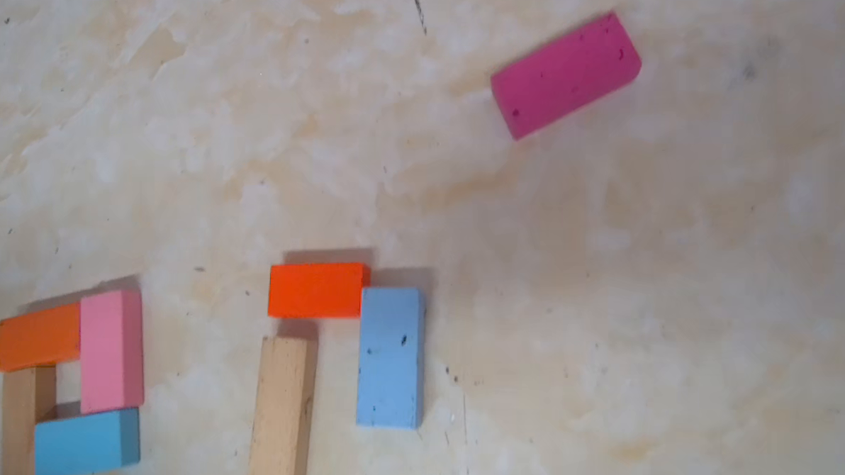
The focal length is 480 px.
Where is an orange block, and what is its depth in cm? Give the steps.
Position in the image: (38, 337)
Endpoints: (34, 312), (45, 365)
Span in the image = √((45 − 34)² + (365 − 312)²) = 54 px
True span ≈ 3.0 cm
Depth = focal length × true span / span in the image = 480 × 3.0 / 54 = 26.7 cm
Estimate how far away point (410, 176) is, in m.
0.248
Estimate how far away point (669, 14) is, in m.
0.227
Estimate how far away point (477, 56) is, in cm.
24.9
